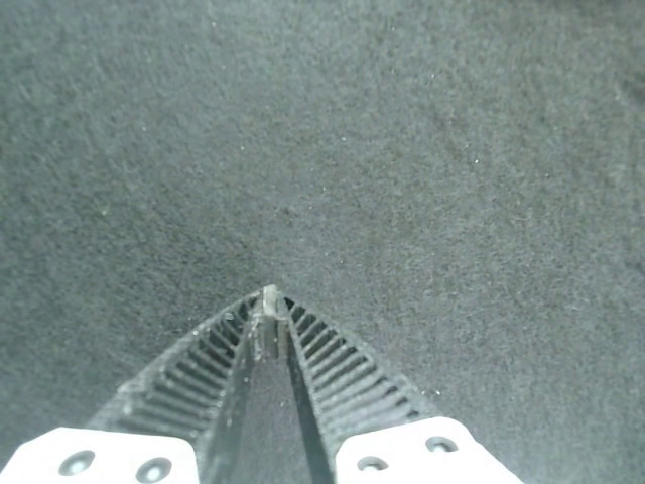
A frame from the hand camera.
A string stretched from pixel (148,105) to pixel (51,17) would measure 4.2 cm.
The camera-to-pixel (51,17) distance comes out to 15.2 cm.
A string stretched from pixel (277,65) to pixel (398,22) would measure 4.8 cm.
